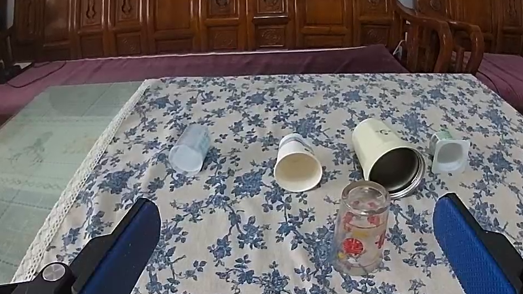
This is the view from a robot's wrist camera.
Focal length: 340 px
(1) Panning a tight window horizontally from the small white cup seen at (448, 153) toward the pale blue cup seen at (188, 148): is that a pan to the left or right?
Solution: Left.
(2) To shift the view from the pale blue cup seen at (188, 148) toward the small white cup seen at (448, 153), should the camera pan left or right?
Solution: Right.
